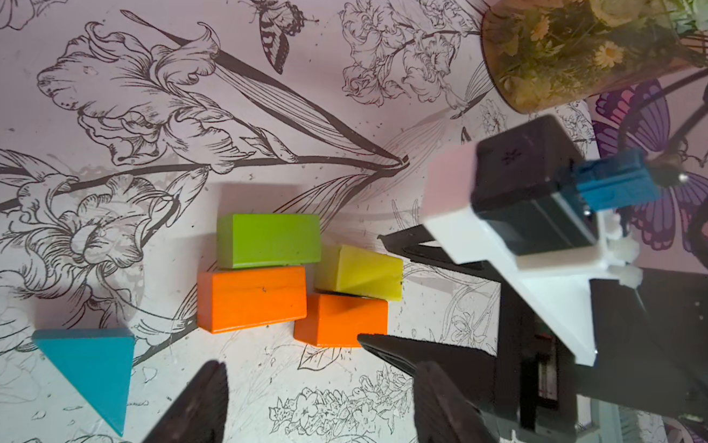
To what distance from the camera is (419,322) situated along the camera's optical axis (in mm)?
334

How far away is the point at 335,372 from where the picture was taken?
0.276 m

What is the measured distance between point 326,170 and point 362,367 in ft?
0.473

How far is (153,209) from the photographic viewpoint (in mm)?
207

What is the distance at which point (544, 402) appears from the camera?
0.167m

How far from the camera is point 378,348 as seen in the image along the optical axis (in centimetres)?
21.0

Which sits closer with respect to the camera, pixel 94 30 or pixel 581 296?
pixel 581 296

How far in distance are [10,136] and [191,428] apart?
7.40 inches

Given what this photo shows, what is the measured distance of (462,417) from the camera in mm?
81

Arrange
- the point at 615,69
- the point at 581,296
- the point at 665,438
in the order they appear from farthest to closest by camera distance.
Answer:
the point at 665,438, the point at 615,69, the point at 581,296

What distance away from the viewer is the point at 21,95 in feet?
0.557

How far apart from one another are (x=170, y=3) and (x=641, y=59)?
1.445 feet

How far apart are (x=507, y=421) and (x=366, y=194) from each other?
0.608 feet

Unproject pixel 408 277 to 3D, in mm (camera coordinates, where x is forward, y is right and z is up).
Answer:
(332, 46, -44)

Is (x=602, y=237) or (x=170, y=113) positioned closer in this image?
(x=602, y=237)

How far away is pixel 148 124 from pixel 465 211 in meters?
0.191

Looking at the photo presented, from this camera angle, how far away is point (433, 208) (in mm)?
127

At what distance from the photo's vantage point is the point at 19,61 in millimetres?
170

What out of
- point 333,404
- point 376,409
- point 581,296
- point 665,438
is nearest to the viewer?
point 581,296

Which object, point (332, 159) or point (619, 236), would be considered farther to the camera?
point (332, 159)

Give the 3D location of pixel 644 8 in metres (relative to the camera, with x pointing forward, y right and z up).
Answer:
(0.353, 0.277, 0.193)

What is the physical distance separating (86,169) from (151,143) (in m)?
0.037

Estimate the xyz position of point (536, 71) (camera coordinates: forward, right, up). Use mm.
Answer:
(427, 212, 166)
